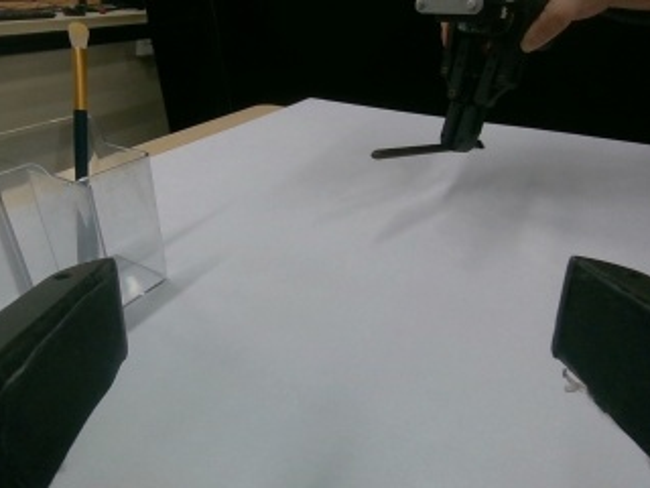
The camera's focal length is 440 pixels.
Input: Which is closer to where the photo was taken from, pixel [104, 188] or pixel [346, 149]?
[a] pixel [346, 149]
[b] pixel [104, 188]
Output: [b]
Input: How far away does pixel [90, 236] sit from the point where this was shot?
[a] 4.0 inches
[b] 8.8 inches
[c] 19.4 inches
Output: [b]
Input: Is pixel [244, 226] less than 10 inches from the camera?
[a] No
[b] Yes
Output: [a]
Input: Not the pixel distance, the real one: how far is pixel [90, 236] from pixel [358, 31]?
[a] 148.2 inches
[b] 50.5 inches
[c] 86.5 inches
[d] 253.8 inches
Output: [b]
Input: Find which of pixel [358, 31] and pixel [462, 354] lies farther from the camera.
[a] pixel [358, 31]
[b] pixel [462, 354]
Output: [a]
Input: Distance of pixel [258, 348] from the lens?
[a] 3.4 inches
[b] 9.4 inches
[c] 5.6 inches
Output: [b]
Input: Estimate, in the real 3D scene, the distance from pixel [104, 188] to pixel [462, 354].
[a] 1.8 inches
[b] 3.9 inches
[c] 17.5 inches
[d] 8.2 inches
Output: [d]
